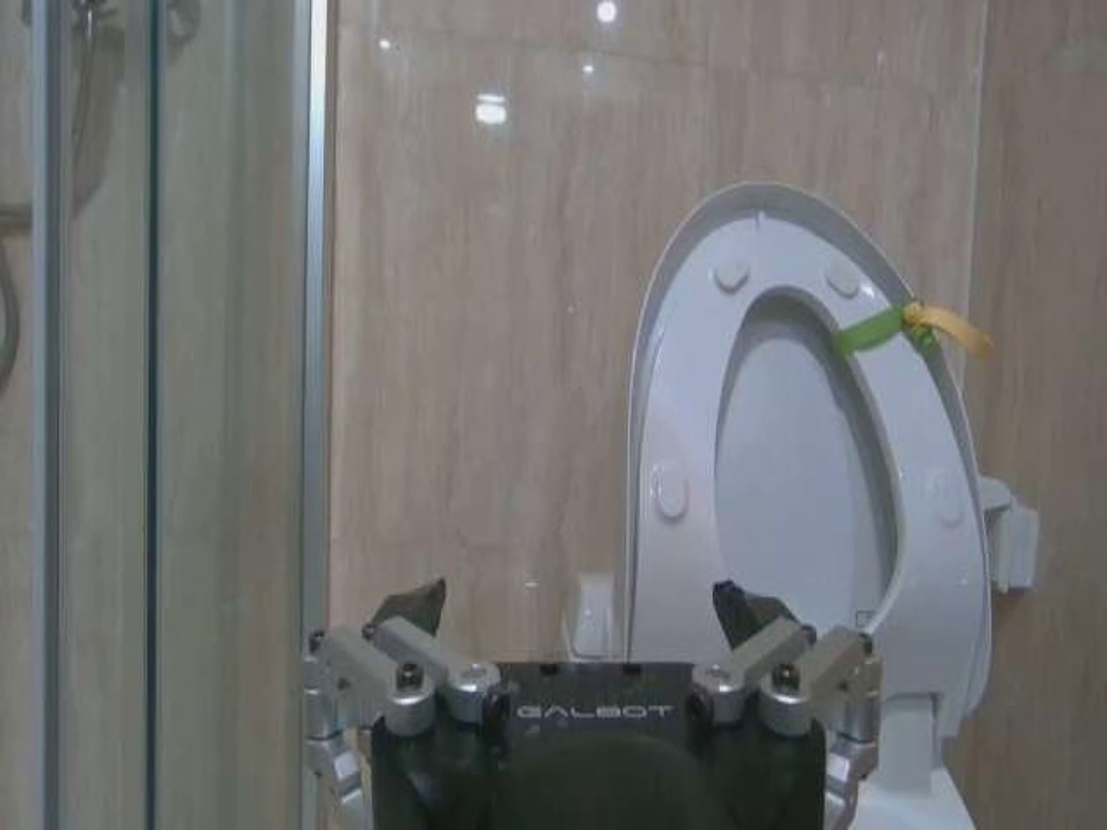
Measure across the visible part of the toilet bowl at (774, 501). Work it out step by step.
Actual span ≈ 37.7 cm
Edges: (628, 485), (983, 524)
Apparent span = sqrt((983 - 628)^2 + (524 - 485)^2) = 357 px
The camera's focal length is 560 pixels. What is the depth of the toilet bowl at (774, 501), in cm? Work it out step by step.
Distance from the camera = focal length * actual span / apparent span = 560 * 37.7 / 357 = 59.1 cm
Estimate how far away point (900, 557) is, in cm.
58.3
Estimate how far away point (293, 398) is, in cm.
76.5
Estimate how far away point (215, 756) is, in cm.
63.4
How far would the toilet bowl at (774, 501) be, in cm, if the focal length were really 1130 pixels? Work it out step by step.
Distance from the camera = focal length * actual span / apparent span = 1130 * 37.7 / 357 = 119.3 cm
